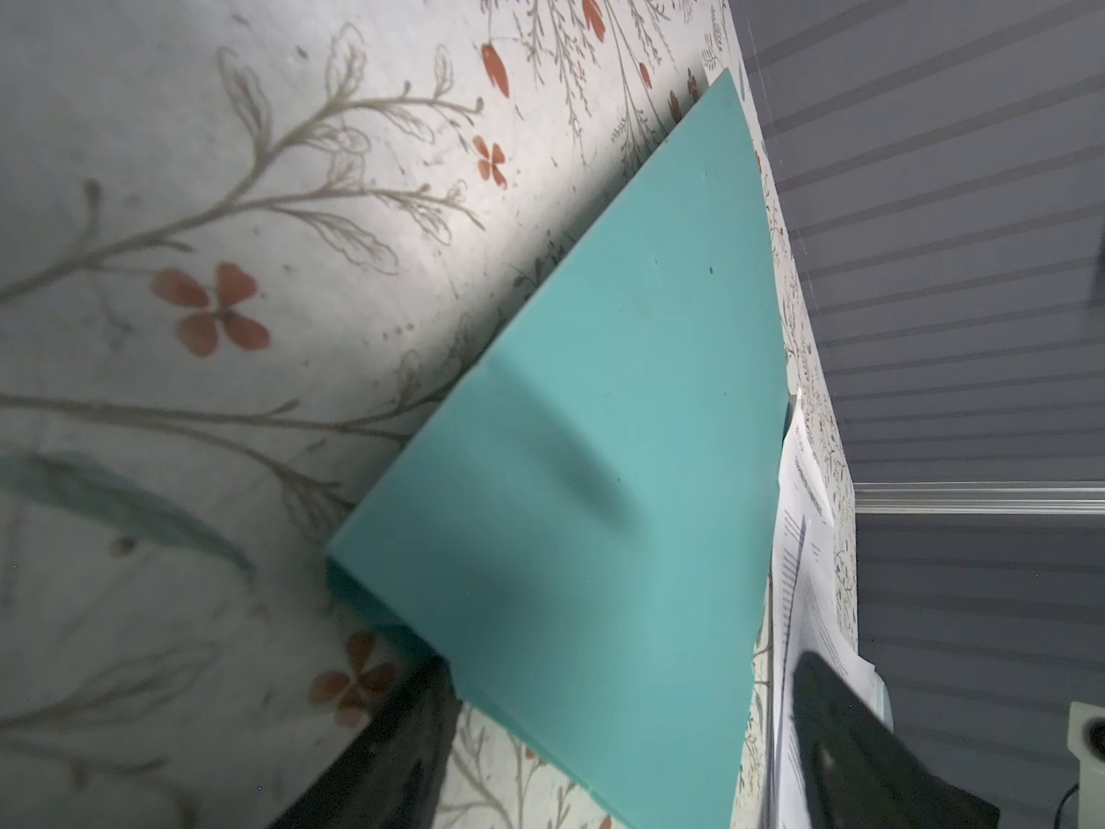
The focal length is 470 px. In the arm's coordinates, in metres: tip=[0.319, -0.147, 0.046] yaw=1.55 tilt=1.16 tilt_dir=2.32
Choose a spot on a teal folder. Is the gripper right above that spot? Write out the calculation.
Teal folder: pixel (559, 537)
Going straight down, the gripper lands at: (504, 663)
Error right in the picture ≈ 0.018 m
Error up in the picture ≈ 0.026 m
Picture right, in the arm's axes = (cos(yaw), sin(yaw)) = (cos(1.55), sin(1.55)) = (0.021, 1.000)
Picture up, in the arm's axes = (-sin(yaw), cos(yaw)) = (-1.000, 0.021)
Move = error right · picture right + error up · picture up = 0.018 · (0.021, 1.000) + 0.026 · (-1.000, 0.021) = (-0.026, 0.019) m
New position = tip + move = (0.319, -0.147) + (-0.026, 0.019) = (0.293, -0.128) m
Length of the move = √((-0.026)² + 0.019²) = 0.032 m
Lined up (within 0.02 m)? 0.032 ≥ 0.02, so no
